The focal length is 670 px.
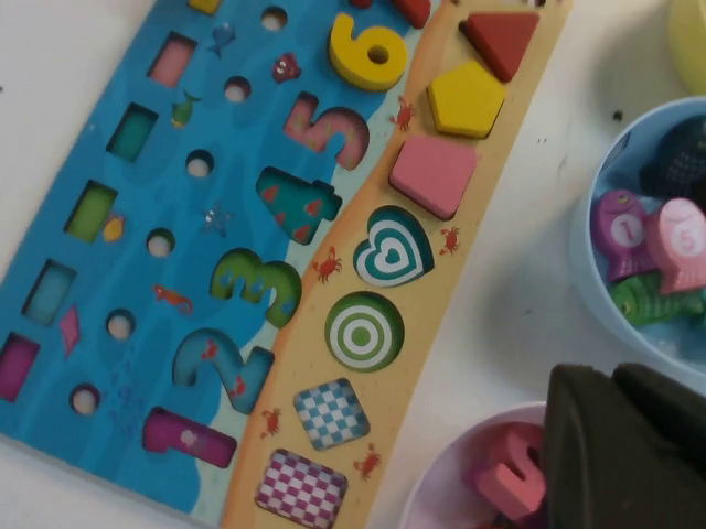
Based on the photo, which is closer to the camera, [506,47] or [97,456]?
[97,456]

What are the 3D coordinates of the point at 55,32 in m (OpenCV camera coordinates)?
(-0.138, -0.110, 0.312)

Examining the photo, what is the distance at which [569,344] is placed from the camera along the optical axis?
0.299 m

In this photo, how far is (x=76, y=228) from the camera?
0.292 m

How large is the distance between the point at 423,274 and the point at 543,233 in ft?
0.195

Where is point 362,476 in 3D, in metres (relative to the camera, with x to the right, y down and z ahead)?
(0.003, 0.086, 0.280)

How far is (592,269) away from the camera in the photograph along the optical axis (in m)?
0.258

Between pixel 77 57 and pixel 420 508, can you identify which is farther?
pixel 77 57

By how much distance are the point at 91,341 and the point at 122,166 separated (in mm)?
78

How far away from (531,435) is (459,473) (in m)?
0.034

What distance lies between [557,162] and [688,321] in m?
0.092

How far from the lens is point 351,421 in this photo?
0.284 m

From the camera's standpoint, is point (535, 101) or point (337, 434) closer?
point (337, 434)

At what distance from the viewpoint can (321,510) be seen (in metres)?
0.277

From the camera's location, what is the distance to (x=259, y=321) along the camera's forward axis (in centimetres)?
28.9

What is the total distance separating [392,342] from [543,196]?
9.8 cm

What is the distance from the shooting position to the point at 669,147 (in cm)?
29.4

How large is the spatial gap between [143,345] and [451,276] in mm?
136

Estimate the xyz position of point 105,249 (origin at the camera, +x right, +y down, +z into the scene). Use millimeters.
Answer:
(-107, -9, 290)

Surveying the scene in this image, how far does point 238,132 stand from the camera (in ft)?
1.001

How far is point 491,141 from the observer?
0.312m
